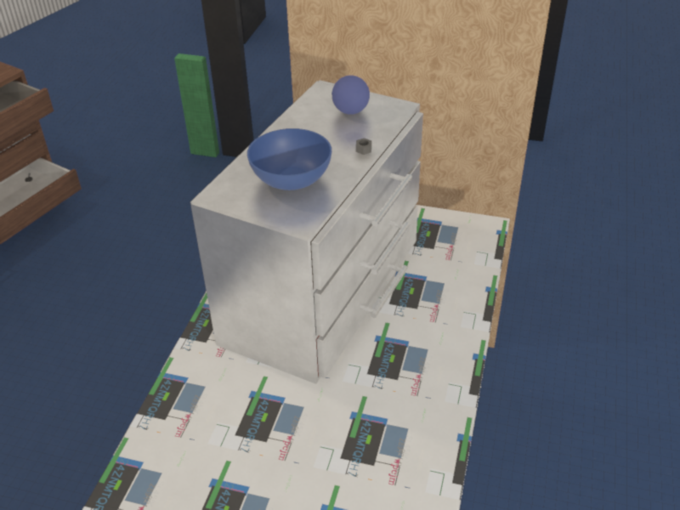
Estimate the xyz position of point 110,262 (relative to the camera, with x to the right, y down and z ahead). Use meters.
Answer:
(-0.750, 0.024, 2.588)

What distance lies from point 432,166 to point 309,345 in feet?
2.574

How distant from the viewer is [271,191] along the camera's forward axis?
1229mm

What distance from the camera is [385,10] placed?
1701 mm

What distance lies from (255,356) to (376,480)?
316 mm

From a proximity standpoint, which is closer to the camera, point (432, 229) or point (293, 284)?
point (293, 284)

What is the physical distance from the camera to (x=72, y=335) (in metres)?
2.345

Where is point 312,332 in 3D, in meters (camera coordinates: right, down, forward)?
(-0.044, 0.124, 1.265)

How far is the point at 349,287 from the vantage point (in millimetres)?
1325

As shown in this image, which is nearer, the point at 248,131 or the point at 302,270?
the point at 302,270

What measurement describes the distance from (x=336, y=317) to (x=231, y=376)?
8.54 inches

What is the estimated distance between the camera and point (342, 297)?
1.308 meters

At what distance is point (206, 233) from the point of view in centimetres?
123.5

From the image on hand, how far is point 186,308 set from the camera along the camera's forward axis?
242.2cm

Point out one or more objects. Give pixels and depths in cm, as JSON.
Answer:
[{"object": "ball", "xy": [350, 94], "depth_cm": 134.7}, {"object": "nut", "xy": [364, 146], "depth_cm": 129.3}, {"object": "bowl", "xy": [290, 157], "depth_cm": 127.8}]

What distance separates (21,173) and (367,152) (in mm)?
1875

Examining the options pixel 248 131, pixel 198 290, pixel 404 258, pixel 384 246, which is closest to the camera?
pixel 384 246

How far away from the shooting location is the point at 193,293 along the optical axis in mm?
2469
